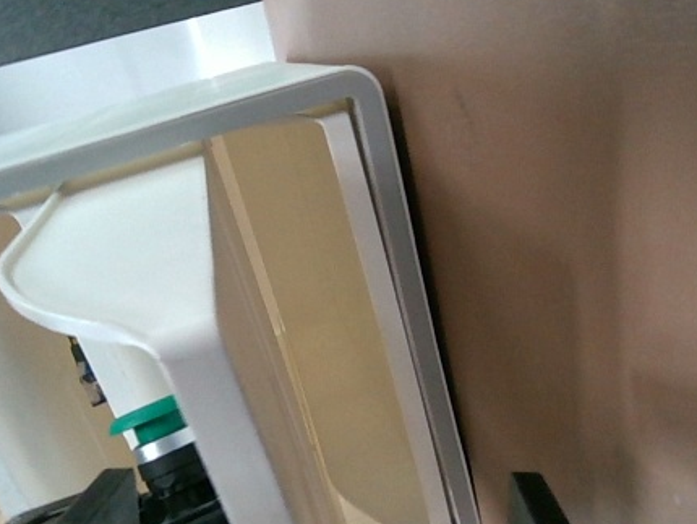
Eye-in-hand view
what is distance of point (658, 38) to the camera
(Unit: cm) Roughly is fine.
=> Around 10 centimetres.
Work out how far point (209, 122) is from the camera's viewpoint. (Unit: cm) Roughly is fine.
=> Around 25 centimetres.
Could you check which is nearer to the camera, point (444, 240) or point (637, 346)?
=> Point (637, 346).
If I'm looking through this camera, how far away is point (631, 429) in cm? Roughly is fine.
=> Around 15 centimetres.
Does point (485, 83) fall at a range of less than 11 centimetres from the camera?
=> No.
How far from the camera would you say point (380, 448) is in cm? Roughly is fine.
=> Around 44 centimetres.
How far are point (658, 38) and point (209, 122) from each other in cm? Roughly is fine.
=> Around 18 centimetres.
